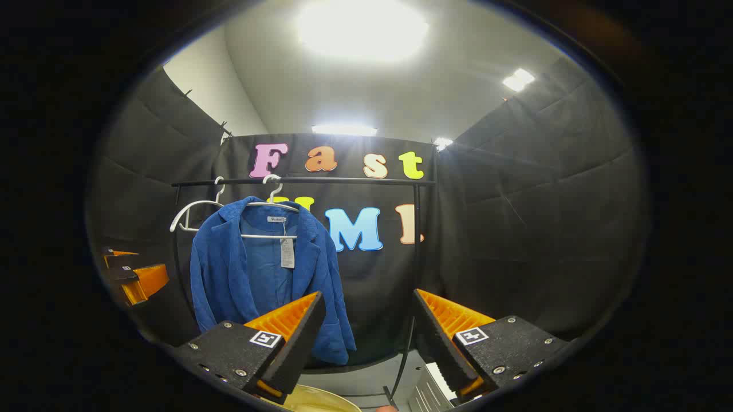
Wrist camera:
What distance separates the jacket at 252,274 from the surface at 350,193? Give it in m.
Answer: 0.893 m
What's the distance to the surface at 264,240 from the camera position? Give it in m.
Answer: 0.443 m
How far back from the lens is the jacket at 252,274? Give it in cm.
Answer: 40.8 cm
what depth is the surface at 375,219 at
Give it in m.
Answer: 1.169 m
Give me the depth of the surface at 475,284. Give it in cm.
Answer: 76.1 cm
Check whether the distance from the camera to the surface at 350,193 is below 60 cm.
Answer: No
